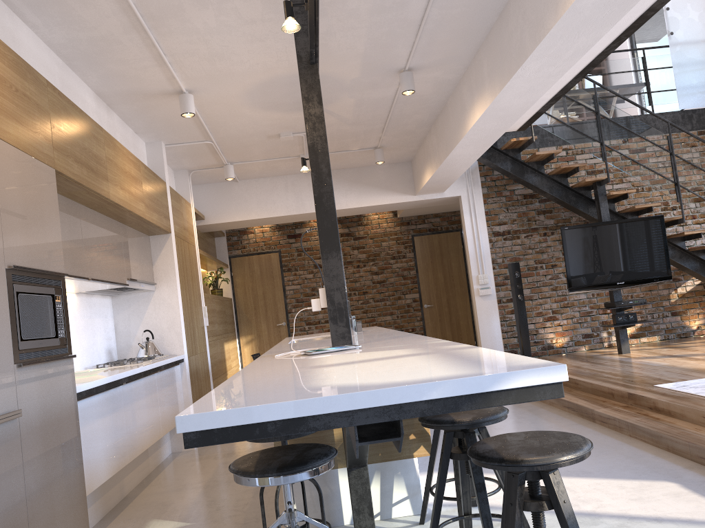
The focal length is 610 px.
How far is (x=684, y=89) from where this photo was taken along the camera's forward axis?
7.98 metres

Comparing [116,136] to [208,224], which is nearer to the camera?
[116,136]

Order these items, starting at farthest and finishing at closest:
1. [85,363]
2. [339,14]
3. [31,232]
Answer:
1. [85,363]
2. [339,14]
3. [31,232]

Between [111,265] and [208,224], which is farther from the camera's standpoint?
[208,224]

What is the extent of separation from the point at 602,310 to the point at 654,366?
2.13 metres

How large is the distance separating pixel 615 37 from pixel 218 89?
9.91 feet

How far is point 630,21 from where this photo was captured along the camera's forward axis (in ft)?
14.2

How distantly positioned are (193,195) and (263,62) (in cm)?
366

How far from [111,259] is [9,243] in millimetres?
1918

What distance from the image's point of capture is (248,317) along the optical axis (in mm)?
9263

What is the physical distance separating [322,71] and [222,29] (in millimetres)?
1006

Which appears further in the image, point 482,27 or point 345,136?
point 345,136

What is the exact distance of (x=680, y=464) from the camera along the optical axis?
3400 millimetres

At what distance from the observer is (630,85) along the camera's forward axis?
26.6 ft

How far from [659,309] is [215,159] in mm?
5811

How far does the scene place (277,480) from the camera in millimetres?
1830

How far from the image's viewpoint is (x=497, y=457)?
1677 millimetres

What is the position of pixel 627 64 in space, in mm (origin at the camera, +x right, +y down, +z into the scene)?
(3666, -2791, 8138)

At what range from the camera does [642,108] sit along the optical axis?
6935mm

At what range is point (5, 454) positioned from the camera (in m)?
2.35

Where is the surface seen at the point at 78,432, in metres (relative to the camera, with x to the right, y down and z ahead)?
(-1.37, 0.80, 3.05)

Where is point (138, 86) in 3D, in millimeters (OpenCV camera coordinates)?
(-1539, -1349, 4395)

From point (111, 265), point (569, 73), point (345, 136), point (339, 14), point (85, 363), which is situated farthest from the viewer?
point (345, 136)
